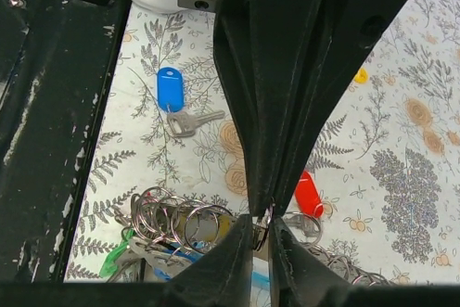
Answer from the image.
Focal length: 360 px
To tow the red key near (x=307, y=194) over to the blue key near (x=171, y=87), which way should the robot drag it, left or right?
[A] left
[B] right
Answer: A
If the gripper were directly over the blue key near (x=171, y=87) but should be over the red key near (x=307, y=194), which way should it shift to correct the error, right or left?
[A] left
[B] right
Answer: B
